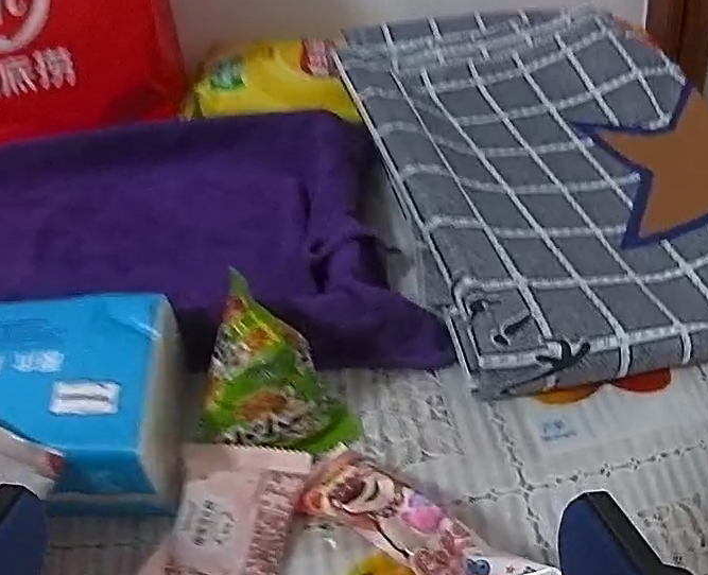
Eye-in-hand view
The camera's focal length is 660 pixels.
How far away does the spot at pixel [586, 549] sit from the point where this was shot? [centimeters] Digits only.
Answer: 9.9
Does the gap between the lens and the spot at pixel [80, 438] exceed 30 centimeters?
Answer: Nope
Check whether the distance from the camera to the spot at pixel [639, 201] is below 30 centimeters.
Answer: Nope
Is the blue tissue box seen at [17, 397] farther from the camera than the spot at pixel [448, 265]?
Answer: Nope
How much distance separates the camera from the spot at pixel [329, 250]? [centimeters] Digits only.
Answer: 33.1
